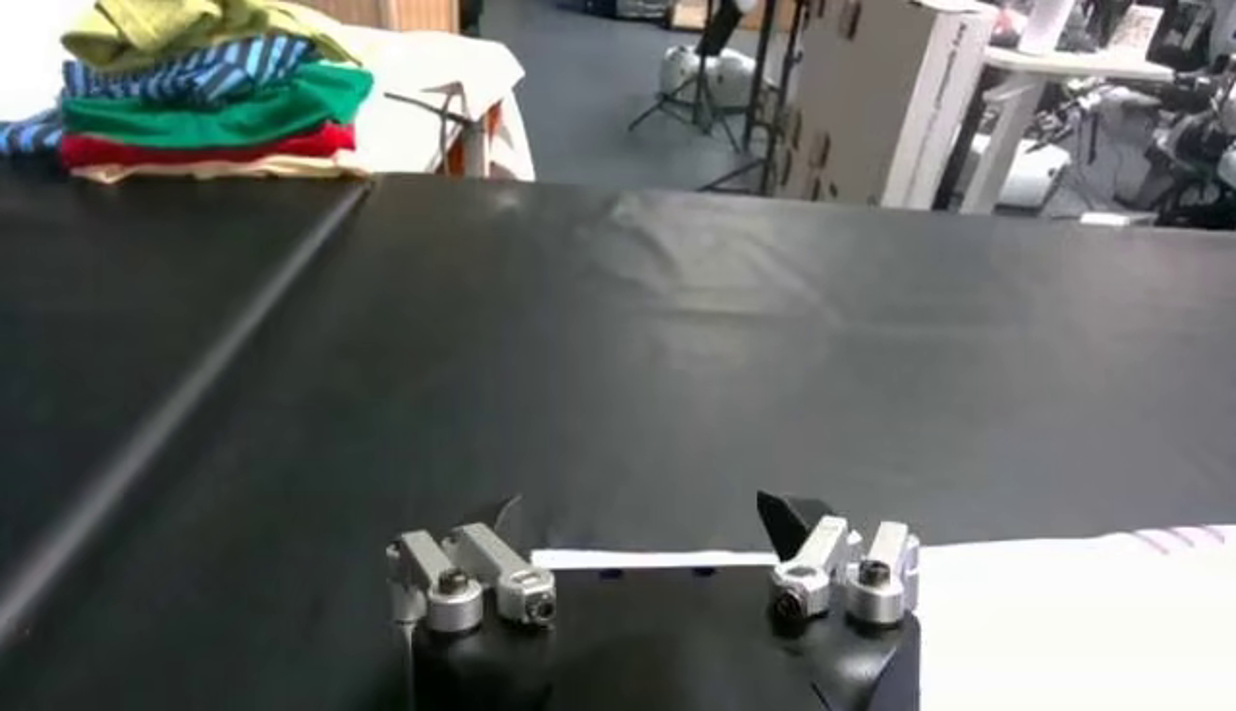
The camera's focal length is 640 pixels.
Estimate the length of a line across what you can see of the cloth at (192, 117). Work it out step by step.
Physical size ~ 26.1 cm
Edge pixels: (85, 133), (368, 92)
Apparent size = sqrt((368 - 85)**2 + (133 - 92)**2) = 286 px
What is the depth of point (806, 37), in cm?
169.0
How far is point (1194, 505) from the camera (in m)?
0.31
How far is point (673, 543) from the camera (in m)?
0.27
